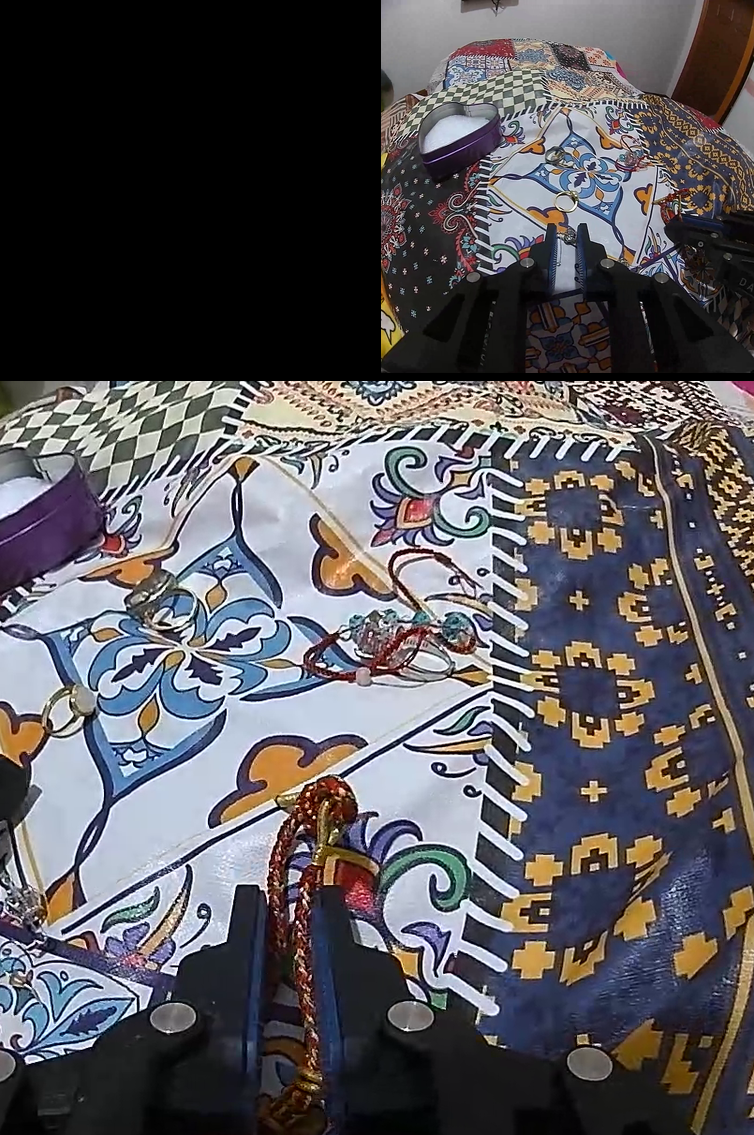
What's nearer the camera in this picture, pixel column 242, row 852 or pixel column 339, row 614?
pixel column 242, row 852
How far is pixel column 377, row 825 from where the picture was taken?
13.7 cm
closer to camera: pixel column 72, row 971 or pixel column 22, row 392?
pixel column 72, row 971
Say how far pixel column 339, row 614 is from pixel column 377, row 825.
8.4 cm
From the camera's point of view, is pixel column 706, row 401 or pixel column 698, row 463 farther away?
pixel column 706, row 401
